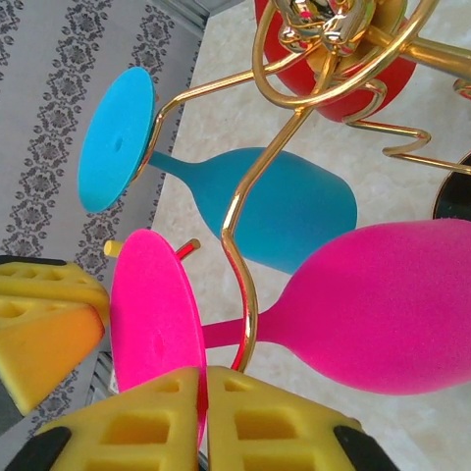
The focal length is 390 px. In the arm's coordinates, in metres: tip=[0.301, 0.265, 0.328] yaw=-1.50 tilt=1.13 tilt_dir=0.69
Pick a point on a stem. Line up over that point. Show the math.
Stem: at (230, 329)
Spot straight below the gripper: (376, 386)
Gap right in the picture ≈ -0.024 m
Gap up in the picture ≈ 0.019 m
Picture right, in the arm's axes = (cos(yaw), sin(yaw)) = (cos(-1.50), sin(-1.50)) = (0.071, -0.997)
Picture up, in the arm's axes = (-sin(yaw), cos(yaw)) = (0.997, 0.071)
Move = gap right × picture right + gap up × picture up = -0.024 × (0.071, -0.997) + 0.019 × (0.997, 0.071) = (0.017, 0.025) m
New position = tip + move = (0.301, 0.265) + (0.017, 0.025) = (0.318, 0.290) m
Distance to move = √(0.017² + 0.025²) = 0.030 m
Lined up before moving (within 0.02 m)? 0.030 ≥ 0.02, so no
